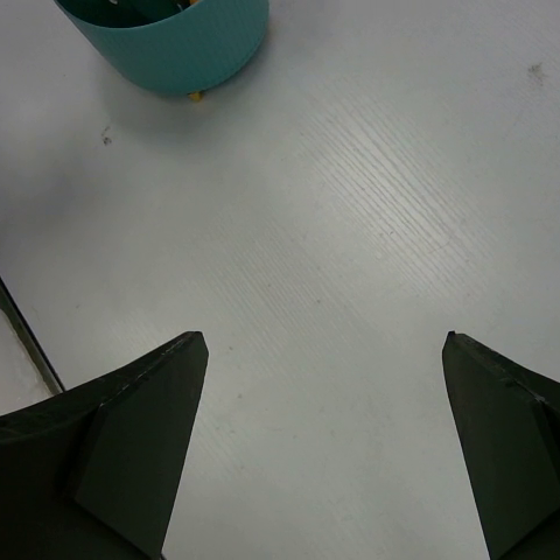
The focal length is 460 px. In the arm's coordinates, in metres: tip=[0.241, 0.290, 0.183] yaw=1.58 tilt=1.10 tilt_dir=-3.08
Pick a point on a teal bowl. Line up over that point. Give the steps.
Teal bowl: pixel (183, 53)
Where the gripper would land: (354, 368)
Error right in the image ≈ -0.109 m
Error up in the image ≈ 0.211 m
Image right, in the arm's axes = (cos(yaw), sin(yaw)) = (cos(1.58), sin(1.58)) = (-0.009, 1.000)
Image up, in the arm's axes = (-sin(yaw), cos(yaw)) = (-1.000, -0.009)
Move = error right · image right + error up · image up = -0.109 · (-0.009, 1.000) + 0.211 · (-1.000, -0.009) = (-0.210, -0.111) m
Target = tip + move = (0.241, 0.290) + (-0.210, -0.111) = (0.031, 0.179) m
Length of the move = √((-0.210)² + (-0.111)²) = 0.238 m
Lined up before the move (within 0.02 m)? 0.238 ≥ 0.02, so no
